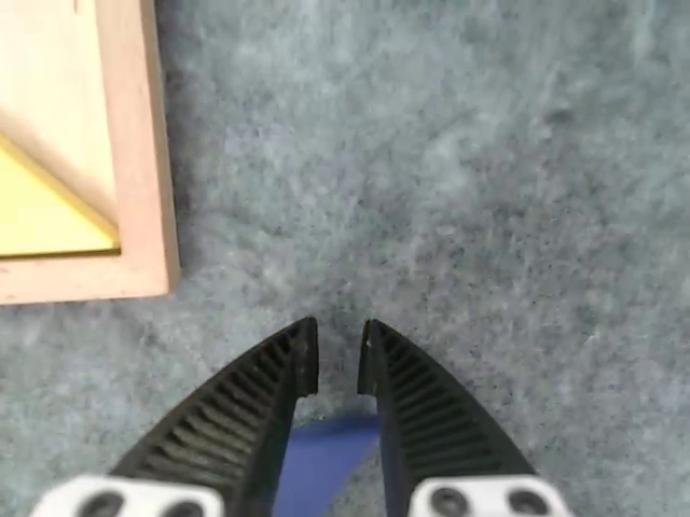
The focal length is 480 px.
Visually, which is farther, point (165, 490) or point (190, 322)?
point (190, 322)

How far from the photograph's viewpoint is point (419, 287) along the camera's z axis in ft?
0.419

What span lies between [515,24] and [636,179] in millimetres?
51

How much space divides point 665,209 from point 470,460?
0.302ft

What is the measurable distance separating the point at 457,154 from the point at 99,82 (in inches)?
3.38

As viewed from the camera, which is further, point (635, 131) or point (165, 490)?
point (635, 131)

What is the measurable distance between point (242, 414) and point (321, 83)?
0.078m

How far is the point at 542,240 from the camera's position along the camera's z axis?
0.128 metres

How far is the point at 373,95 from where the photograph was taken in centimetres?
11.9

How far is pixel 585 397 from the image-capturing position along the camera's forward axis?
0.449 feet

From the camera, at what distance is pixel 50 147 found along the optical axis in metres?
0.113

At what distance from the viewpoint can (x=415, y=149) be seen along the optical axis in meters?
0.122

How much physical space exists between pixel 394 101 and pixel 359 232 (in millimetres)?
33

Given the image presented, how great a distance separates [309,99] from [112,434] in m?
0.100

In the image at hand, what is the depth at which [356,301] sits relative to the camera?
127 mm

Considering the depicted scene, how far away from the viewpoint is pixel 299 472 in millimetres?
124

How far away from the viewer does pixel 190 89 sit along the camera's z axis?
0.116 meters

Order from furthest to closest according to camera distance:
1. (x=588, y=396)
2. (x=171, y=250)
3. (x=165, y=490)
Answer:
(x=588, y=396)
(x=171, y=250)
(x=165, y=490)

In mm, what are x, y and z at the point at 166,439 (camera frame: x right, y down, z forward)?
(-33, 31, 84)

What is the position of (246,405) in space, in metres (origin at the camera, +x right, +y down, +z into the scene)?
(-0.021, 0.028, 0.094)

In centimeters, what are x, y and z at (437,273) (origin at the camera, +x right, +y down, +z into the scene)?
(2.1, 0.4, 12.7)

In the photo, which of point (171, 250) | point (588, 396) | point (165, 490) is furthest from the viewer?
point (588, 396)
